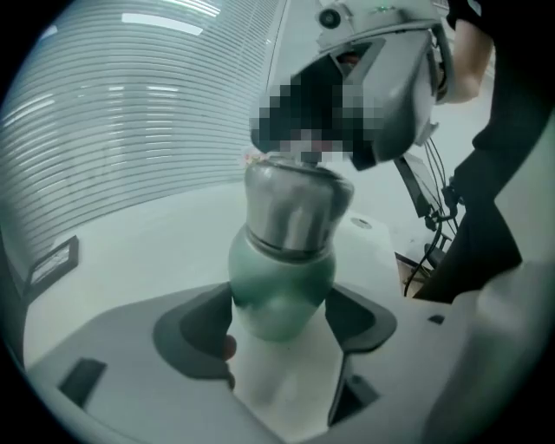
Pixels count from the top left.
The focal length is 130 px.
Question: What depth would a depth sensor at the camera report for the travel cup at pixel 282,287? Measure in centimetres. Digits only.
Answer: 5.6

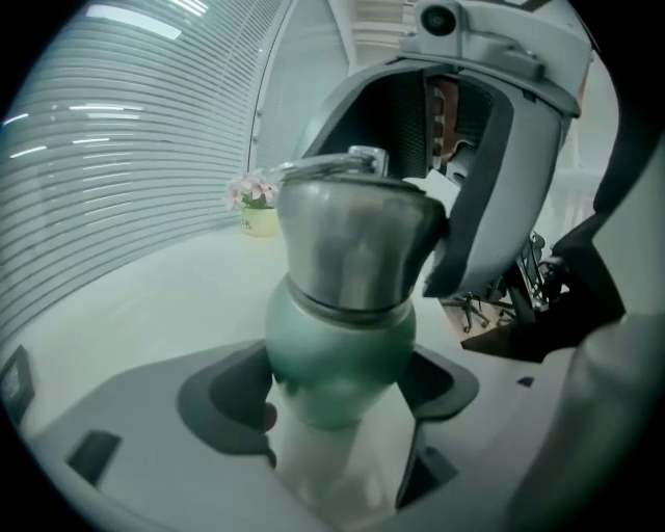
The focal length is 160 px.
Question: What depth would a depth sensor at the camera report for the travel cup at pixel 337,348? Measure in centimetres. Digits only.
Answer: 4.8

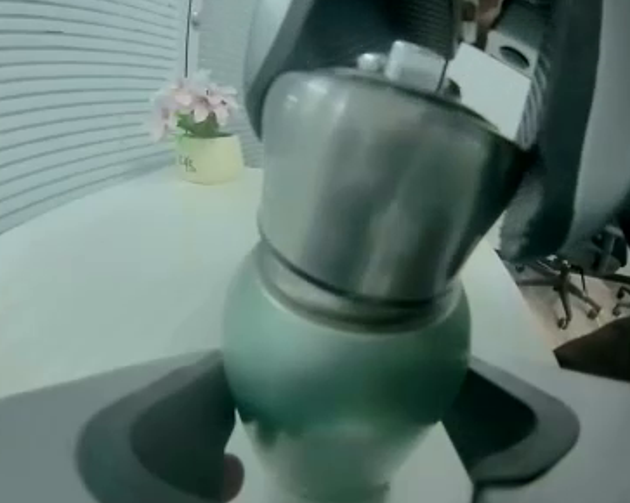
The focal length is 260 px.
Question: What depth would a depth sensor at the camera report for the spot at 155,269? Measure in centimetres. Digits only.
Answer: 22.0

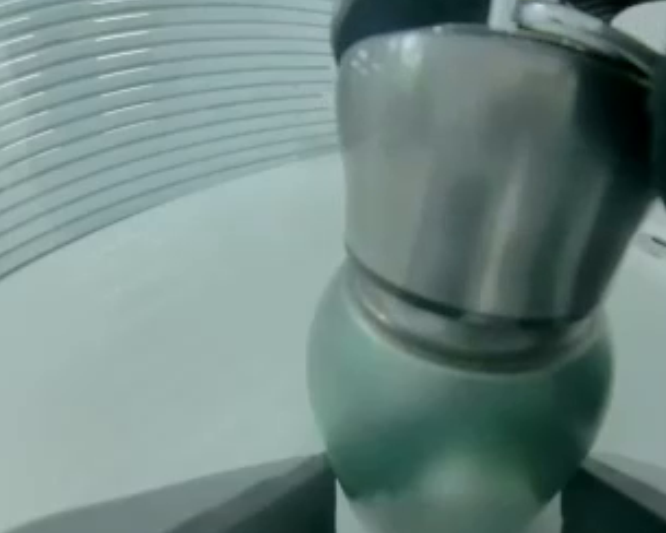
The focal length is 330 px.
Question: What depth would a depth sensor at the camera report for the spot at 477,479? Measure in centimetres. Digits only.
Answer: 5.4

